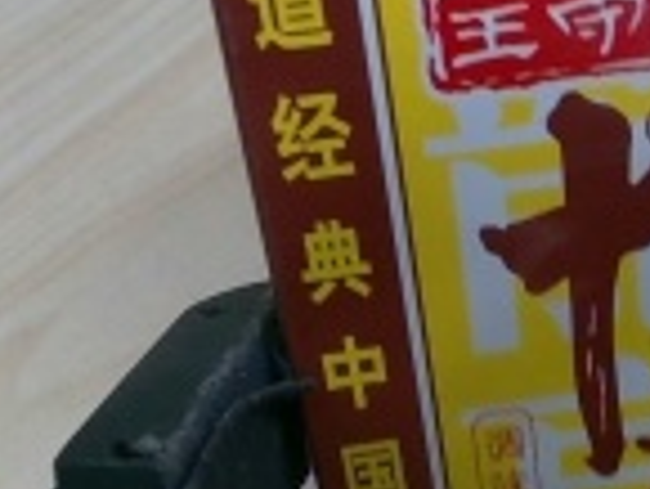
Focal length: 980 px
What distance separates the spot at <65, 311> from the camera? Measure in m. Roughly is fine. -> Around 0.19m.
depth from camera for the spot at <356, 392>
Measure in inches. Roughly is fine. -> It's about 3in away.
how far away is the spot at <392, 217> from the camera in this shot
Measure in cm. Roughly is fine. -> Somewhere near 8cm.
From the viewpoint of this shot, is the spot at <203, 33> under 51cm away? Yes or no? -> Yes
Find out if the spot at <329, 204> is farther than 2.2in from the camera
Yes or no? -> Yes
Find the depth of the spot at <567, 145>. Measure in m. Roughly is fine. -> Maybe 0.08m.
